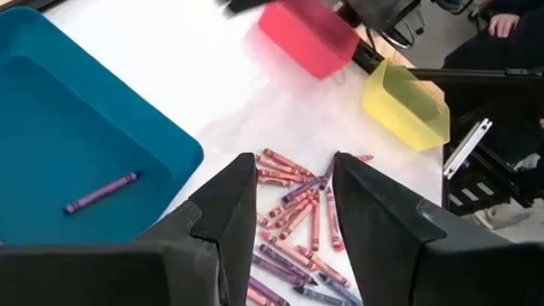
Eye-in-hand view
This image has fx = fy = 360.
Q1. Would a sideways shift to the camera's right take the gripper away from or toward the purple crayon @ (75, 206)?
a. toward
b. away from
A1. b.

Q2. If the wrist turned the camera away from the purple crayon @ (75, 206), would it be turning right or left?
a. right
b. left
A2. a.

